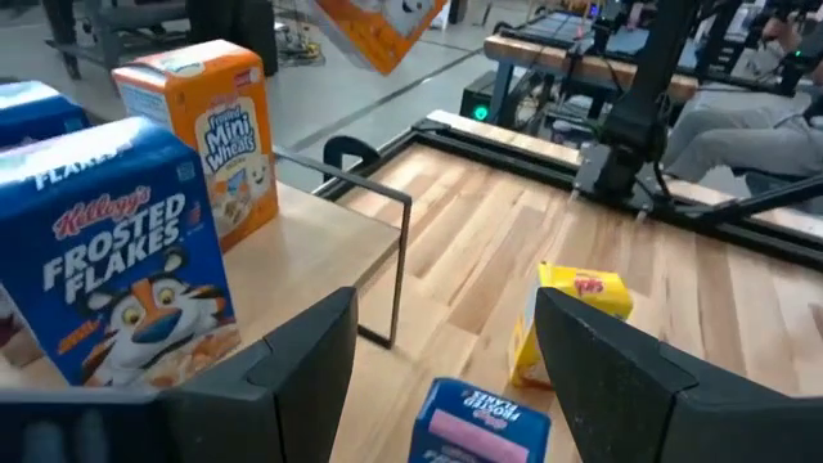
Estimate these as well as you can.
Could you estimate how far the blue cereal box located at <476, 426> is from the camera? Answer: 23.2 centimetres
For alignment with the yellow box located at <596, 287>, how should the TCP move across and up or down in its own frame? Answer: 13.6 centimetres right / 9.9 centimetres down
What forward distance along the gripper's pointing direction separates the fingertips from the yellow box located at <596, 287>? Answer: 20.4 centimetres
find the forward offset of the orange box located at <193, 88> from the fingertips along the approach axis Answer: 14.5 centimetres
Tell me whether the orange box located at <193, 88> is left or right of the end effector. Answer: left
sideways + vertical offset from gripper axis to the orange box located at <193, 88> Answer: 13.2 centimetres left / 5.4 centimetres up
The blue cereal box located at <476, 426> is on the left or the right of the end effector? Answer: right
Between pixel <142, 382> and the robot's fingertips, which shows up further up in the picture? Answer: the robot's fingertips
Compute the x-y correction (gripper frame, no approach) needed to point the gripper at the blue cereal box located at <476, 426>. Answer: 2.4 centimetres right / 12.4 centimetres down
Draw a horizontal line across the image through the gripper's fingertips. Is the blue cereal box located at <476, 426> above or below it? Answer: below
